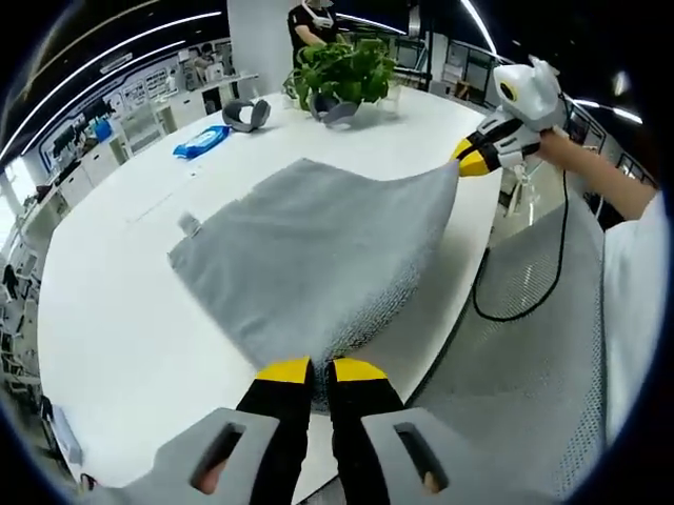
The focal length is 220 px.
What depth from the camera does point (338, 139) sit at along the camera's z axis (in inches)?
20.80

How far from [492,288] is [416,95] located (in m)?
1.424

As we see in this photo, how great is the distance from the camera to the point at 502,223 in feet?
2.704

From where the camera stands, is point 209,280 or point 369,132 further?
point 369,132

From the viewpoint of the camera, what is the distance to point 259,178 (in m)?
0.413

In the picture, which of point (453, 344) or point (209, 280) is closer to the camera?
point (453, 344)

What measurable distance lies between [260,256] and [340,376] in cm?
22.9

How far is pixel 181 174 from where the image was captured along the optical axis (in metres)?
0.453

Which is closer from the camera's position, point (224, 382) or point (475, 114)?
point (224, 382)

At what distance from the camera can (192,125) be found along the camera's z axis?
0.732m

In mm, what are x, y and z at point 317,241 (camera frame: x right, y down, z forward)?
(-17, -20, 297)

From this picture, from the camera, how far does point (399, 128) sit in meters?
0.605

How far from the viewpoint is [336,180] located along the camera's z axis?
0.385 metres

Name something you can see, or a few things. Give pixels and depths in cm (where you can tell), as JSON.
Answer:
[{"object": "white table", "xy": [105, 316]}, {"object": "black cable", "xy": [503, 319]}, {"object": "grey towel", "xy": [305, 253], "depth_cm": 28.7}, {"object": "potted plant", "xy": [342, 68], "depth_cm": 49.0}, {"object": "blue packet", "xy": [200, 140], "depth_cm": 52.3}]

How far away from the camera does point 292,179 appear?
390mm

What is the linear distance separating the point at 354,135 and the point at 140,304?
2.042ft

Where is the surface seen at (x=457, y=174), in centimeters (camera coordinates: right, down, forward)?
(15.2, -9.8, 22.1)

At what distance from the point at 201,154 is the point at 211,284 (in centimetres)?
46.5
